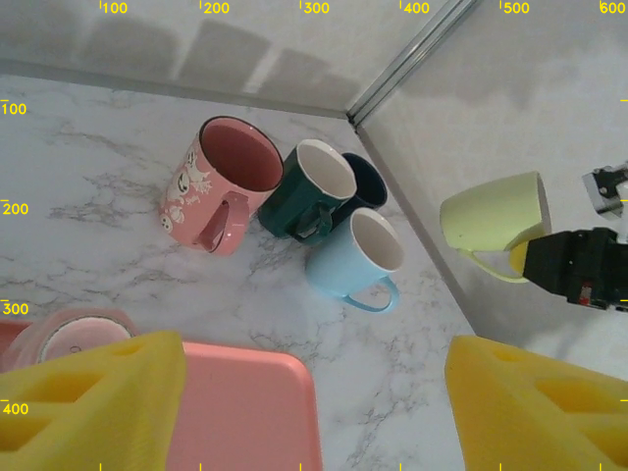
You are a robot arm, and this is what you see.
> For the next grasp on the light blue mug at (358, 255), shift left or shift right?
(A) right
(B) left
(A) right
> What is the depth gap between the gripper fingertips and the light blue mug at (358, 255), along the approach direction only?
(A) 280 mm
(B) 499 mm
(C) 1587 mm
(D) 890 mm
(A) 280 mm
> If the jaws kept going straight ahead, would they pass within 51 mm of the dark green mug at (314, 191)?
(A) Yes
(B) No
(B) No
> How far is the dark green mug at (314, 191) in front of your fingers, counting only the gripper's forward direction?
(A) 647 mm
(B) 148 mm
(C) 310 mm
(C) 310 mm
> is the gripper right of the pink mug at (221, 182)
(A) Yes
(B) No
(A) Yes
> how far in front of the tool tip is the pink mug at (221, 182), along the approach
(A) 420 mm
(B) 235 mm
(B) 235 mm
